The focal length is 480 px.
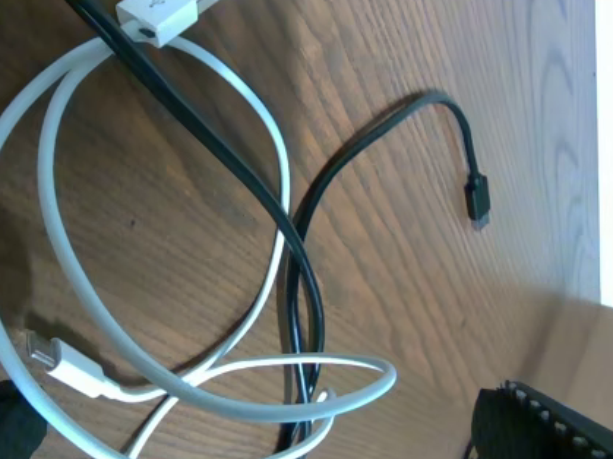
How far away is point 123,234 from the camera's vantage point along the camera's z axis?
0.124 metres

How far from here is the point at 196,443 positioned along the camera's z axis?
0.542 feet

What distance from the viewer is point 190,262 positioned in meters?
0.145

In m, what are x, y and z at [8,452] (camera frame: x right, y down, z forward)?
(-0.055, 0.041, 0.082)

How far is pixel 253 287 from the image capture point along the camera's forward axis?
17.0 centimetres

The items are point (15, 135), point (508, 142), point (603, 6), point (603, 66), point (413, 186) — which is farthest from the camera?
point (603, 66)

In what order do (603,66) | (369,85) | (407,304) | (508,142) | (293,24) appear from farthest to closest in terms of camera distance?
1. (603,66)
2. (508,142)
3. (407,304)
4. (369,85)
5. (293,24)

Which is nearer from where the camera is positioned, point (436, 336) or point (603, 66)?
point (436, 336)

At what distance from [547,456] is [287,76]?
12.7cm

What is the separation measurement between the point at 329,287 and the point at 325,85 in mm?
85

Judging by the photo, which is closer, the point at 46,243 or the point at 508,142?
the point at 46,243

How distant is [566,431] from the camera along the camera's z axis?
7.7 cm

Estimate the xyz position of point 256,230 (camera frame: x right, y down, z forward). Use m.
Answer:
(-0.018, 0.000, 0.165)

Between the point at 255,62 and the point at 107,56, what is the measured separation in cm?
5.1

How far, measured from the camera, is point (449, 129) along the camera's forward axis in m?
0.266

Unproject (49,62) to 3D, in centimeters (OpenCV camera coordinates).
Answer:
(-5.7, -3.7, 10.0)

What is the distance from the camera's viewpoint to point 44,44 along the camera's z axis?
0.324 ft

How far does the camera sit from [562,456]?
0.078 metres

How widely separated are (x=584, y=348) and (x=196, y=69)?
1071 mm

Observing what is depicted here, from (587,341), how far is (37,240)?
110.0 cm

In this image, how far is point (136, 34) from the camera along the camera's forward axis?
10.6cm

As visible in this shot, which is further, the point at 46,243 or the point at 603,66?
the point at 603,66

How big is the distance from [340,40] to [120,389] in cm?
14.0
